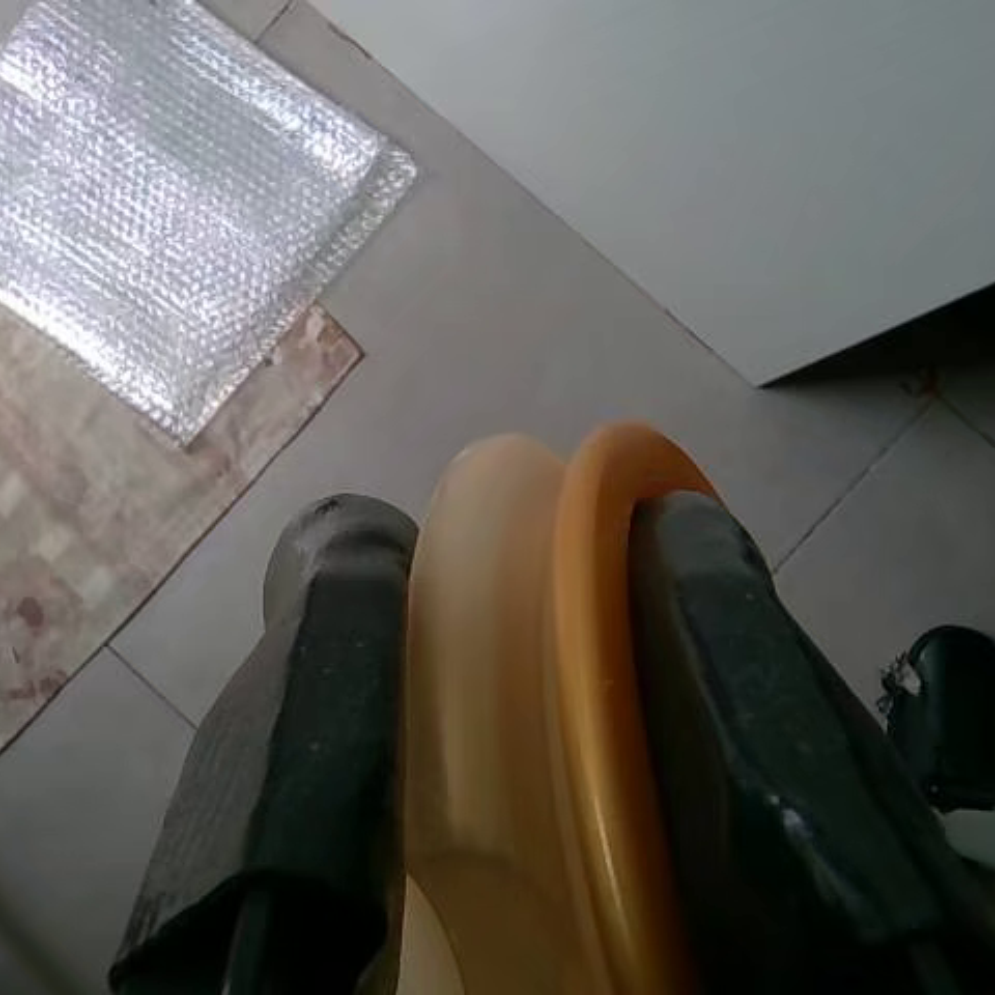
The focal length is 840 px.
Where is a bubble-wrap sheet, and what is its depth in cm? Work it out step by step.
Location: (137, 181)
Edge pixels: (39, 327), (252, 46)
Span in the image = √((252 − 39)² + (327 − 46)²) = 353 px
Physical span ≈ 28.3 cm
Depth = focal length × physical span ÷ span in the image = 840 × 28.3 ÷ 353 = 67.3 cm
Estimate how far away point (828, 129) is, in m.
0.326
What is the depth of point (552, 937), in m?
0.067
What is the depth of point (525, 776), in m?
0.070
